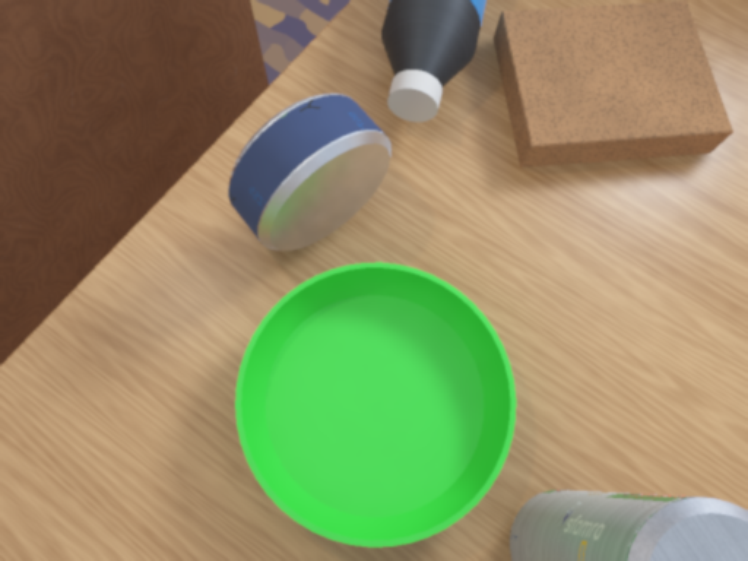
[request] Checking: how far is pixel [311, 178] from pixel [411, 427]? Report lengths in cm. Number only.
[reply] 13.5
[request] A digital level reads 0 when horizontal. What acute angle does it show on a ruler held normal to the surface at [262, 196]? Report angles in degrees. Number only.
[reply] 40
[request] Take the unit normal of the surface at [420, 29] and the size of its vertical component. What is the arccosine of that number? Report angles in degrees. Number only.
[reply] 31
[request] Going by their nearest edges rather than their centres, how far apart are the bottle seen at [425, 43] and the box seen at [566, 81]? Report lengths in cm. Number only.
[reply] 1.1
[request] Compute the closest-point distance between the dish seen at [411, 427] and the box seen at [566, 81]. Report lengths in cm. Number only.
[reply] 10.1
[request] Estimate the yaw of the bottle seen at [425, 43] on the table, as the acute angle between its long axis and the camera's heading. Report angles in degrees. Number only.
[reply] 8
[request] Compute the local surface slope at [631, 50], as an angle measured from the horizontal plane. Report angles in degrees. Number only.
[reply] 0
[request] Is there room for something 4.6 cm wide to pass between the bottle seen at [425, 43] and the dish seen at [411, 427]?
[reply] Yes
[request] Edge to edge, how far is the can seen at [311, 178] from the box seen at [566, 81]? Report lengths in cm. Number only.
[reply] 8.6
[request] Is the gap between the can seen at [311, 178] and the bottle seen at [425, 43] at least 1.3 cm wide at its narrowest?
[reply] Yes
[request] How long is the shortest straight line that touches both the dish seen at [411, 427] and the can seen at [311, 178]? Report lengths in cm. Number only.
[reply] 2.3
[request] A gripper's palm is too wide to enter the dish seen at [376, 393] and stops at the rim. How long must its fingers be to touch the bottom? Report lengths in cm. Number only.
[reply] 2.2
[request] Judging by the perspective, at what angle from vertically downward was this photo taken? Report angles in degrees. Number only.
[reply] 19
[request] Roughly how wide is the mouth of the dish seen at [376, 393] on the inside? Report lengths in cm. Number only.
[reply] 13.0
